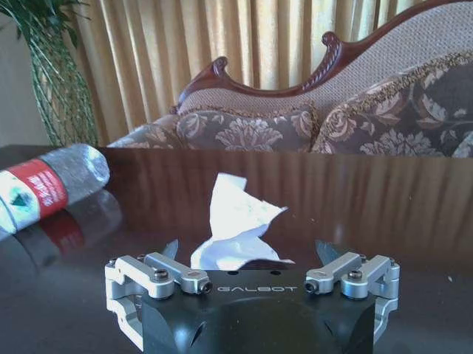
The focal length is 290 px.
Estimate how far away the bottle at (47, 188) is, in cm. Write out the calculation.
Real size ≈ 6.2 cm
Opposite edges: (33, 159), (58, 211)
Apparent size = sqrt((58 - 33)^2 + (211 - 159)^2) = 58 px
Depth = focal length * real size / apparent size = 290 * 6.2 / 58 = 31.0 cm
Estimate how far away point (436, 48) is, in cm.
121.0
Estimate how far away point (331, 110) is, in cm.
139.6
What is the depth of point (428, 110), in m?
1.122
